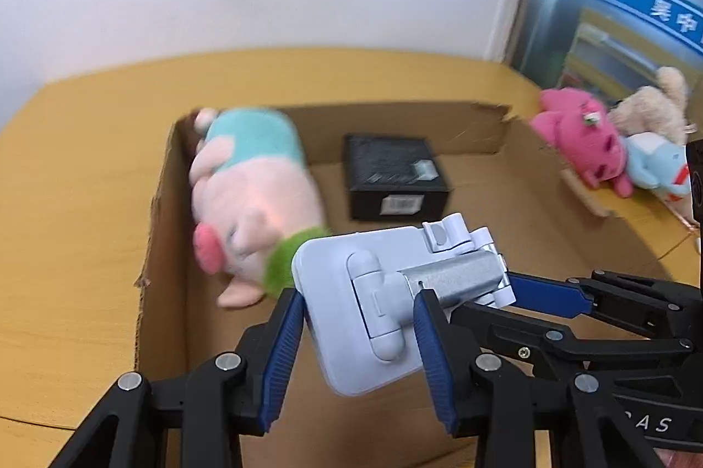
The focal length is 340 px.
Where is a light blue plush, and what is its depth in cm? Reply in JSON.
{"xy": [259, 132], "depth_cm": 26.1}
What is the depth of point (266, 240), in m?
0.210
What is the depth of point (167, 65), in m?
0.626
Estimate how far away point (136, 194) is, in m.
0.338
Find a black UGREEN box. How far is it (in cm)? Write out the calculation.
Location: (394, 174)
Edges: (345, 177), (444, 178)
Size in the image = √((444 − 345)² + (178 − 177)²) = 99 px
Physical size ≈ 9.8 cm
Distance from the camera = focal length × physical size / size in the image = 340 × 9.8 / 99 = 33.7 cm
